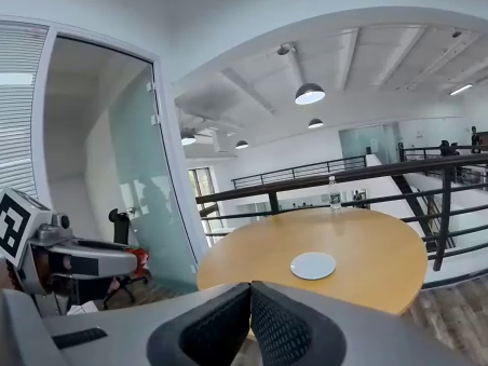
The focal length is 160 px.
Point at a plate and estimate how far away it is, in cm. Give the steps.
Position in the image: (313, 265)
Edge pixels: (290, 266), (335, 266)
Span in the image = 335 - 290 = 45 px
True span ≈ 15.2 cm
Depth = focal length × true span / span in the image = 160 × 15.2 / 45 = 54.0 cm
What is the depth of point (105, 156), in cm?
173.6
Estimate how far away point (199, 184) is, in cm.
614.7
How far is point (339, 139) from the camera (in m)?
5.942
